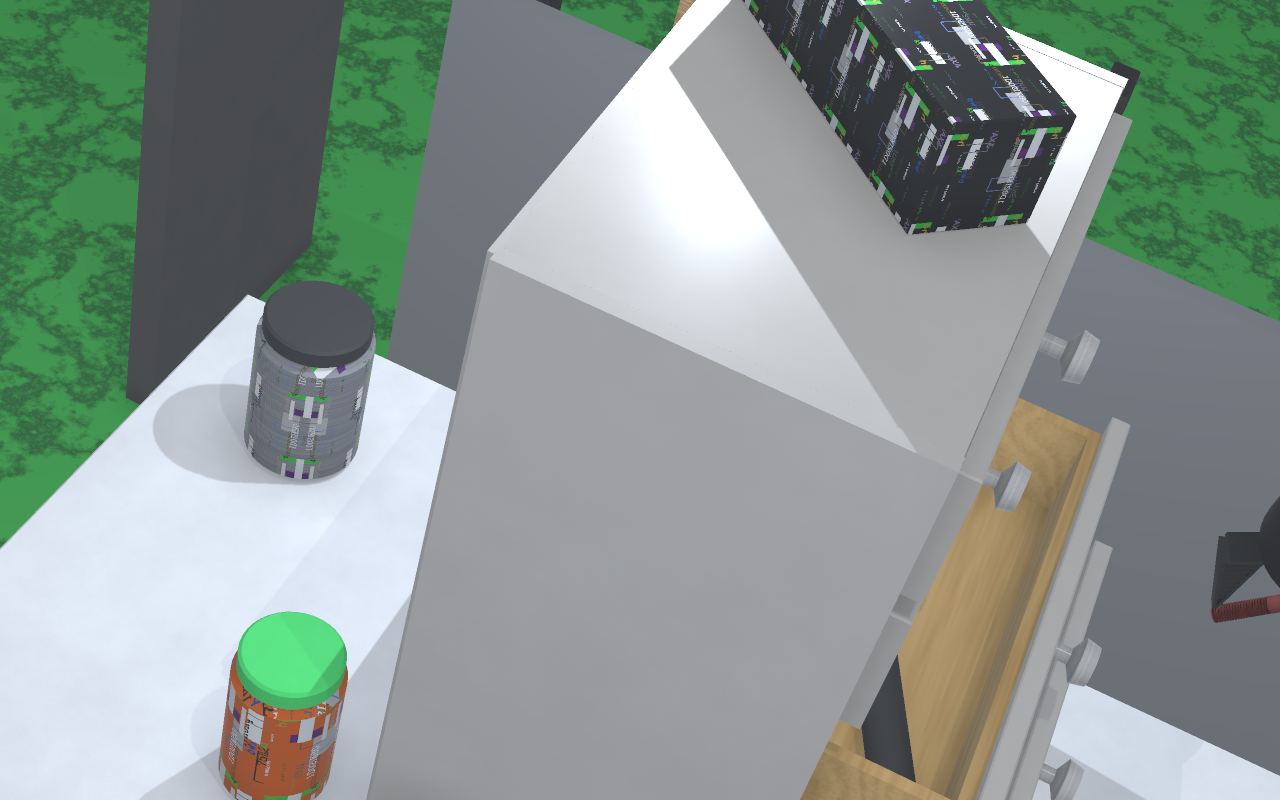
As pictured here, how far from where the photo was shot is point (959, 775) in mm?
1019

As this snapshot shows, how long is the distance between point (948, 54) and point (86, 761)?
67.1cm

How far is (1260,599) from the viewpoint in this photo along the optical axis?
4.192 feet

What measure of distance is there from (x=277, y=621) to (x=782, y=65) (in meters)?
0.439

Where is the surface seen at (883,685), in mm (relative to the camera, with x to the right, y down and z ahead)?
(133, 156, 1067)

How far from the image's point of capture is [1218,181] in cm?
356.8

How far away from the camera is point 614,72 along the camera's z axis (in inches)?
66.37

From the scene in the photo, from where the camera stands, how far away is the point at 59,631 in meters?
1.252

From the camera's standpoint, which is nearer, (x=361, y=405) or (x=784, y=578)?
(x=784, y=578)

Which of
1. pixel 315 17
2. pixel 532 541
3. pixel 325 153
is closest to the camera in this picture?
pixel 532 541

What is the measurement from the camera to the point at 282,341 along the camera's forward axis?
1306 mm

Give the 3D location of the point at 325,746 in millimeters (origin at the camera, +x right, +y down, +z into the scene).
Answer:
(-187, 206, 1163)

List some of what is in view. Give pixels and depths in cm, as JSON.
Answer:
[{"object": "bolt", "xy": [1246, 609], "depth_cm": 128.2}]

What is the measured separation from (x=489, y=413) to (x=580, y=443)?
46mm

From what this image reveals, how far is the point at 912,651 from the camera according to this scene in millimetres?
1124

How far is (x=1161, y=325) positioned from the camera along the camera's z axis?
5.328 ft

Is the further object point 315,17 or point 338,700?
point 315,17

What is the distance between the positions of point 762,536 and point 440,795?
1.031ft
